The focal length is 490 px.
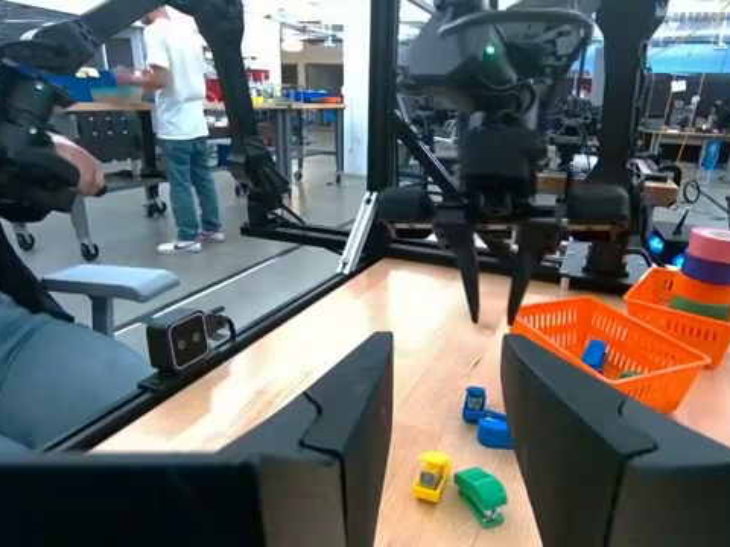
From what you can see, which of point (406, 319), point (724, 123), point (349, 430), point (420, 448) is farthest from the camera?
point (724, 123)

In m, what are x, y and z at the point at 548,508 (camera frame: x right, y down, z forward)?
(0.030, 0.038, 0.078)

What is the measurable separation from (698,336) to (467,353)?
0.239m

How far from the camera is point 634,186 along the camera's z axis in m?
0.611

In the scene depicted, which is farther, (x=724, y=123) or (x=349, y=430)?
(x=724, y=123)

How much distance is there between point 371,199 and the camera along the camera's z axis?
2.646 ft

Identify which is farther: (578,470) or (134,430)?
(134,430)

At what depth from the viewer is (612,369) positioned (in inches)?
18.74

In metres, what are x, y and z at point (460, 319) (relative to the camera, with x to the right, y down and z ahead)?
(0.116, 0.056, 0.590)

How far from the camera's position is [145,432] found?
1.298 feet

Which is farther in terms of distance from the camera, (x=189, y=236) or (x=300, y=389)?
(x=189, y=236)

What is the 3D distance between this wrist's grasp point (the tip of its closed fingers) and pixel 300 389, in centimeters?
36.2

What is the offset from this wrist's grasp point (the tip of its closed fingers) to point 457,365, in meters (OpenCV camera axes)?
(0.072, 0.073, 0.380)

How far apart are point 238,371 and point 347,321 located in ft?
0.490

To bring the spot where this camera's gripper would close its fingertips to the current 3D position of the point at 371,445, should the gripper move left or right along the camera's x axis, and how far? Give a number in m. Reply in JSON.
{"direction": "left", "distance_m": 0.019}

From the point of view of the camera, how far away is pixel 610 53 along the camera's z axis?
57.4 centimetres

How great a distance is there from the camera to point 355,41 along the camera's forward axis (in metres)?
4.286

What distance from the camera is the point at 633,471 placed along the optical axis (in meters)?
0.054

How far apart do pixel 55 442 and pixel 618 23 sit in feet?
2.302

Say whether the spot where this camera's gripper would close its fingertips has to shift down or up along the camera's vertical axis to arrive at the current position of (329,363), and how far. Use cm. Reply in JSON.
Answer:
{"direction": "down", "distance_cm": 7.1}

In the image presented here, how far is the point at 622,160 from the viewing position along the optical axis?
1.985 ft

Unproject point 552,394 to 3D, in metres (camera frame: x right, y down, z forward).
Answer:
(0.030, 0.019, 0.075)

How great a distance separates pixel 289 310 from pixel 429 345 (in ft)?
0.582

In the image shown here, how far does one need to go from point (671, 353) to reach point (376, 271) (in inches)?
17.01

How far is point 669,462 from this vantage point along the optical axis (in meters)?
0.053

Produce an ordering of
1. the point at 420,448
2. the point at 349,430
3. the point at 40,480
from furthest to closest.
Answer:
the point at 420,448, the point at 349,430, the point at 40,480

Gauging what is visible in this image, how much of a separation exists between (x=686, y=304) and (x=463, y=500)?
13.49 inches
